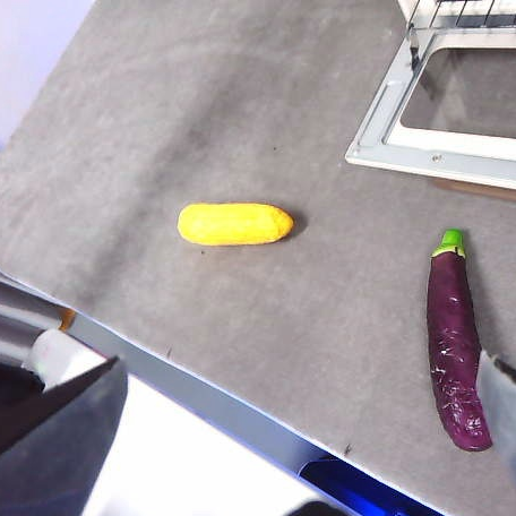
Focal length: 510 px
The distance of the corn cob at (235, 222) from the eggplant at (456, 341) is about 0.24m.
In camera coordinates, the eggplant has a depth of 0.35m.
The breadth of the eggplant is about 0.04m.
